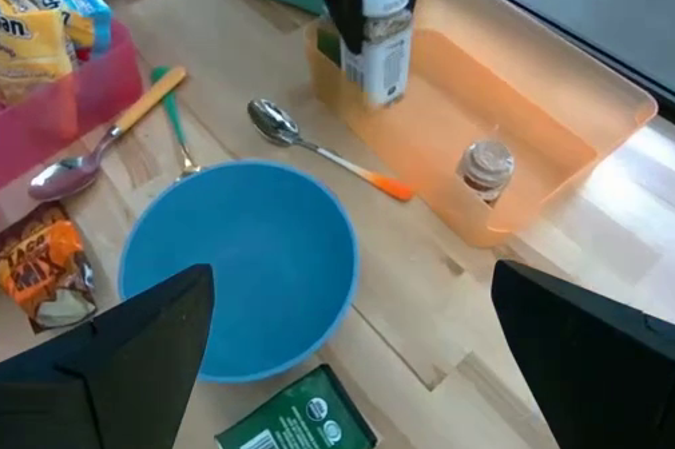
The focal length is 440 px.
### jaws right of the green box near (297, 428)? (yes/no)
Yes

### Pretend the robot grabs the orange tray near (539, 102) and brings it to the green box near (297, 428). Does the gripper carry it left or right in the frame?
Left

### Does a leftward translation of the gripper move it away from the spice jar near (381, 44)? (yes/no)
Yes

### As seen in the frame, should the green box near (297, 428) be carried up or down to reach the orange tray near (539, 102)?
Up

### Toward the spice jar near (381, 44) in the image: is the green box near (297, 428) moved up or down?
Up

